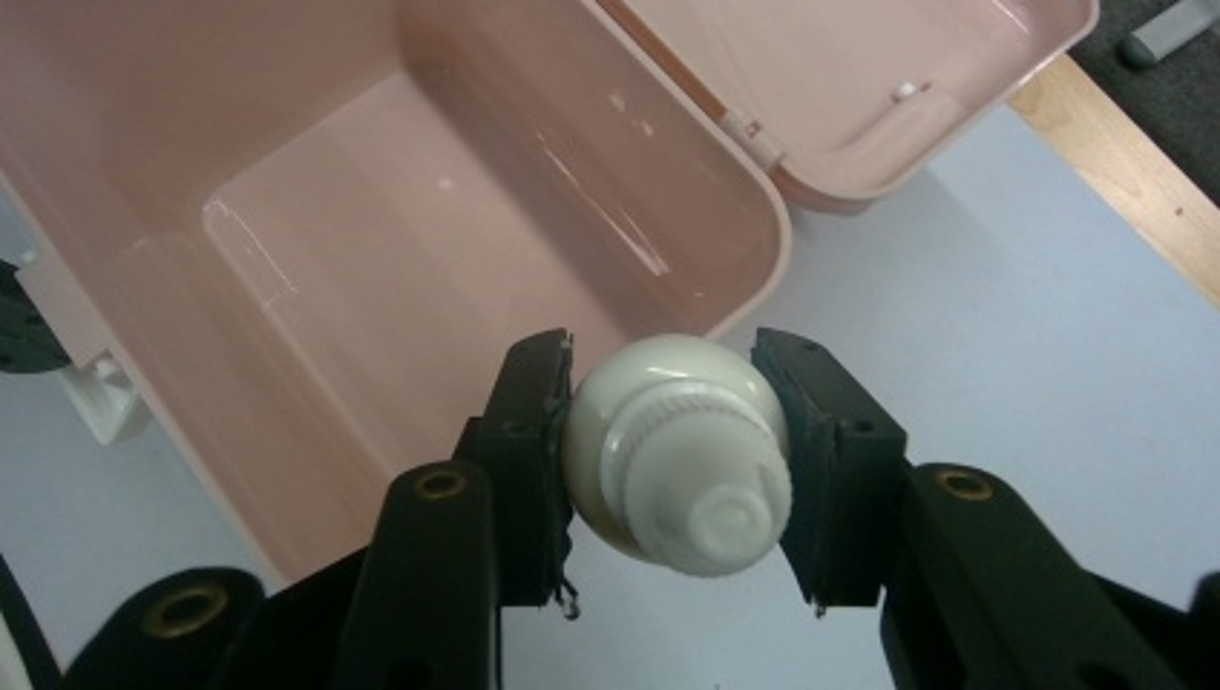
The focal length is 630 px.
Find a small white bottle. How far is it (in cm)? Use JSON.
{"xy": [674, 432], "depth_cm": 7.4}
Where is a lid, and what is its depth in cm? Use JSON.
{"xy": [844, 84], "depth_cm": 22.0}
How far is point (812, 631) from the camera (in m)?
0.263
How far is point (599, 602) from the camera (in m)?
0.261
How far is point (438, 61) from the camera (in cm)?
31.0
